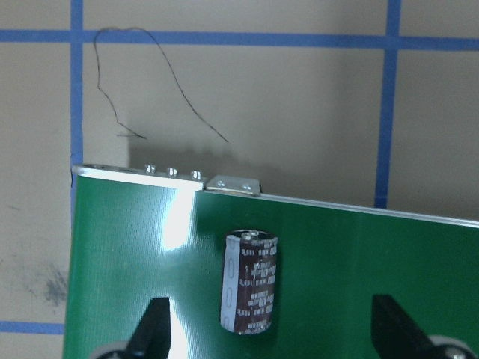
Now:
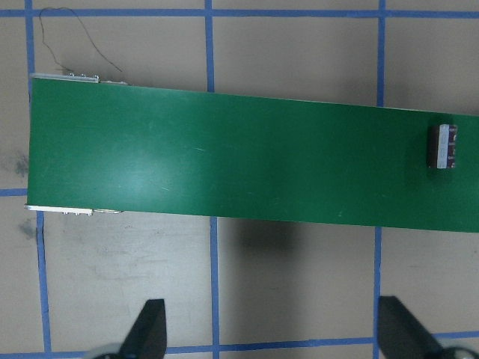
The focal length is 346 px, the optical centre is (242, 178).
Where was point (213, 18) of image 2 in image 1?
[400, 52]
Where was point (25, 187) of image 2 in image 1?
[61, 321]
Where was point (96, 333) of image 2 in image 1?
out of view
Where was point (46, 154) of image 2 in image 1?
[96, 318]
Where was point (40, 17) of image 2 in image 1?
[94, 44]
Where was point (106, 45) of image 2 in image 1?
[204, 96]
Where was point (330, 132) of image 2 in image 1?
out of view
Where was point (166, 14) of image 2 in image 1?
[314, 43]
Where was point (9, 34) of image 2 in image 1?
[43, 72]
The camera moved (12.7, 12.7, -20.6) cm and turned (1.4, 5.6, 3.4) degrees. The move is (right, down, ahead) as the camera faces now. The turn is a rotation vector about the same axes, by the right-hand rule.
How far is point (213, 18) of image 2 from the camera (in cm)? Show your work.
Same point in image 1: (400, 52)
Lens distortion: small
With the camera's turn undone = (400, 52) rotated by (-1.4, -5.6, -3.4) degrees = (353, 58)
Disparity in x = 353 - 213 = 140 px
Pixels from centre = 353 - 242 = 111 px
Depth = (focal length * move right - pixels from centre * move ahead) / disparity = (346 * 12.7 - 111 * (-20.6)) / 140 = (4394.2 - (-2286.6)) / 140 = 6680.8 / 140 = 47.7 cm
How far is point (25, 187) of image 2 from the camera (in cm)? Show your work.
Same point in image 1: (61, 321)
Lens distortion: small
With the camera's turn undone = (61, 321) rotated by (-1.4, -5.6, -3.4) degrees = (23, 352)
Disparity in y = 352 - 187 = 165 px
Pixels from centre = 352 - 178 = 174 px
Depth = (focal length * move down - pixels from centre * move ahead) / disparity = (346 * 12.7 - 174 * (-20.6)) / 165 = (4394.2 - (-3584.4)) / 165 = 7978.6 / 165 = 48.4 cm
